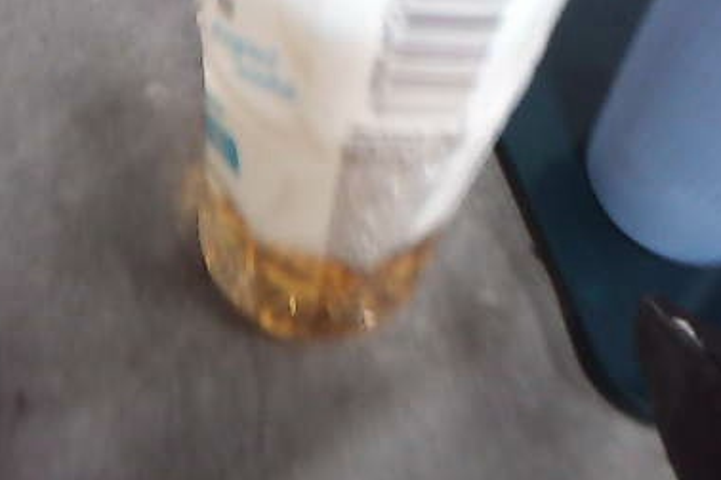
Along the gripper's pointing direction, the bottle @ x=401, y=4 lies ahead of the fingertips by 10 mm.
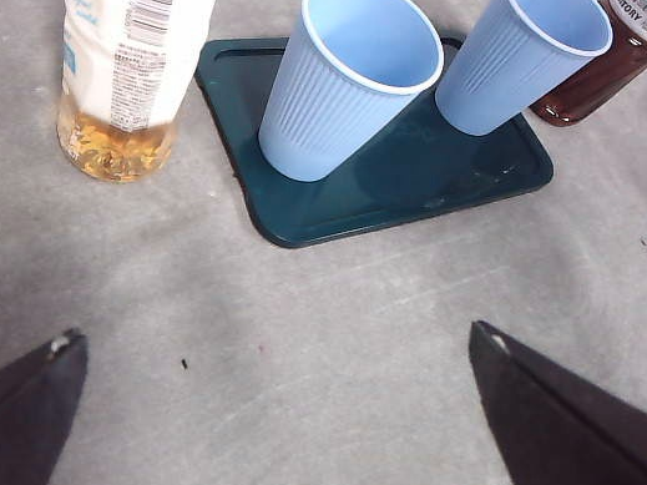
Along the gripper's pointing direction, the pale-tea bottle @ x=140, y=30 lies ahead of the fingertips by 135 mm.
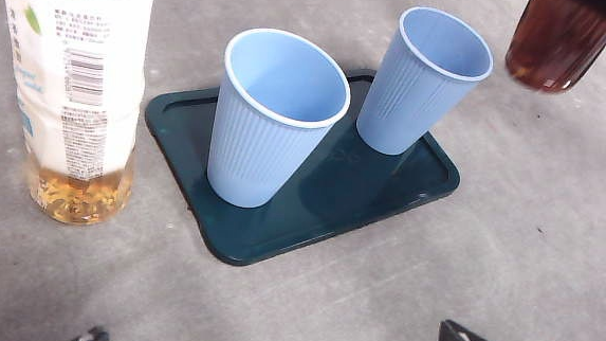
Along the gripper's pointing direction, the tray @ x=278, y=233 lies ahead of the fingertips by 236 mm.
